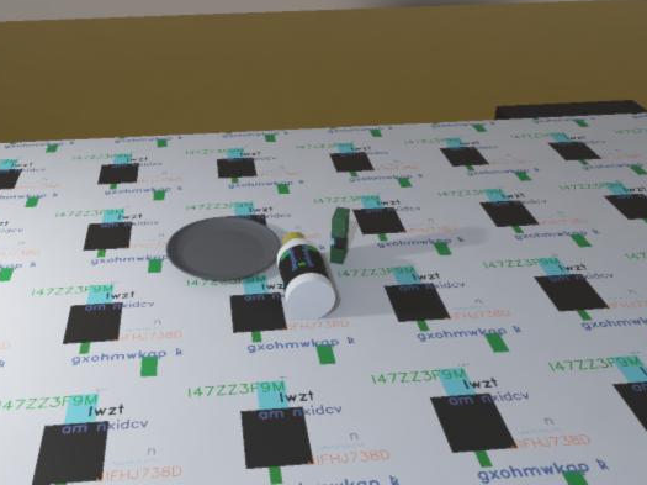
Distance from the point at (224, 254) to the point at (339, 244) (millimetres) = 156
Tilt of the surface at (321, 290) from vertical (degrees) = 1
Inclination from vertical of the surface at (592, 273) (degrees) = 90
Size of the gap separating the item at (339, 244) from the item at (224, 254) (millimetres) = 68
